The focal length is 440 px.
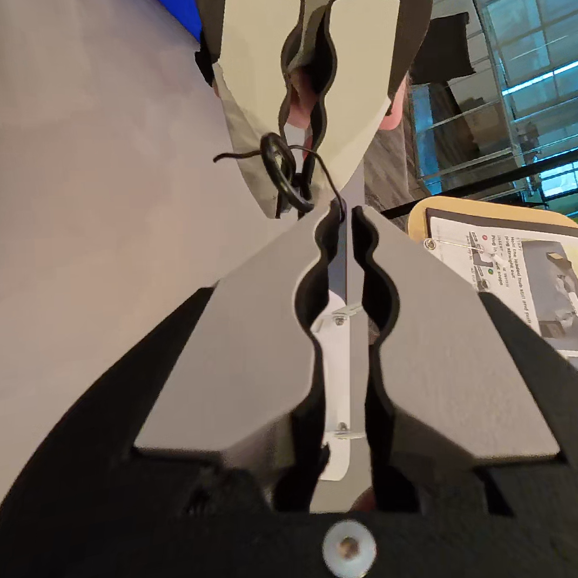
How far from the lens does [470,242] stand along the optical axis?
0.44 metres

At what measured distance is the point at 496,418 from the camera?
6.7cm

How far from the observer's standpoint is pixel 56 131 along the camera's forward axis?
33.2 centimetres

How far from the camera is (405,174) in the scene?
11.525ft

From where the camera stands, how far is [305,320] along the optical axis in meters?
0.10

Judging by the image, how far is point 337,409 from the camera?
1.770ft

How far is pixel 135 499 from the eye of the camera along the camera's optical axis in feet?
0.21

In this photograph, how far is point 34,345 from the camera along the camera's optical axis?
0.30 meters

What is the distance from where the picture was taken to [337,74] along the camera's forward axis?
0.495 feet

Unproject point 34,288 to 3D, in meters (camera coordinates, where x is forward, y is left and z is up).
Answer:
(0.303, 0.155, 0.004)
